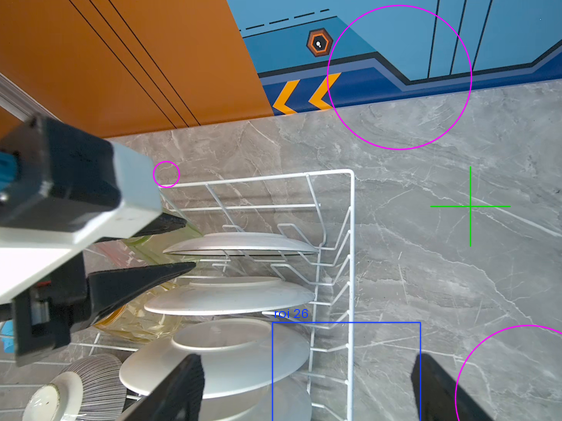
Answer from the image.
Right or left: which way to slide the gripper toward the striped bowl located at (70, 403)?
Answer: left
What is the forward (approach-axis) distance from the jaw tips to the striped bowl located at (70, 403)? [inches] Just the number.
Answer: 5
